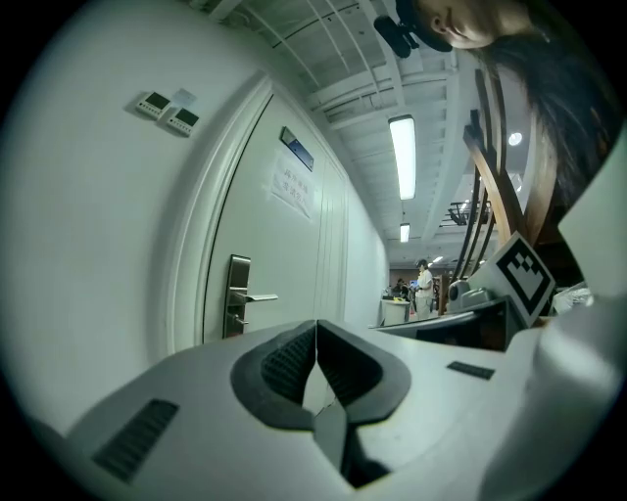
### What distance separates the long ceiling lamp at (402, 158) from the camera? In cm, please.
116.7 centimeters

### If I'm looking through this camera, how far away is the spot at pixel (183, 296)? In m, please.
0.291 meters

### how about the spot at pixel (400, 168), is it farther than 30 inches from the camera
Yep

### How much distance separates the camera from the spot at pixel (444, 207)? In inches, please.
79.7 inches

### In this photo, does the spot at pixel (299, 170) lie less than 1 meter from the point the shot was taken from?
Yep

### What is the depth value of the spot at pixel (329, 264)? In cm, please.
97.6 centimeters

